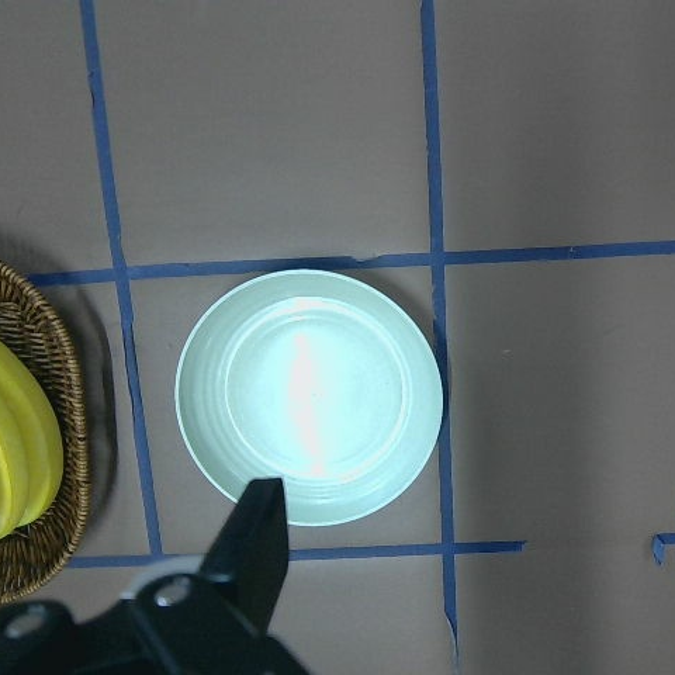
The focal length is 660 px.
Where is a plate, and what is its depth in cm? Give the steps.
Location: (307, 398)
Edge pixels: (186, 344), (433, 448)
Size in pixels = sqrt((433 - 186)**2 + (448 - 344)**2) = 268 px
Real size ~ 19.9 cm
Depth = focal length * real size / size in pixels = 660 * 19.9 / 268 = 49.0 cm
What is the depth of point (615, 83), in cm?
47.0
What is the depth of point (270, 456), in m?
0.514
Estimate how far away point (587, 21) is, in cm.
46.2
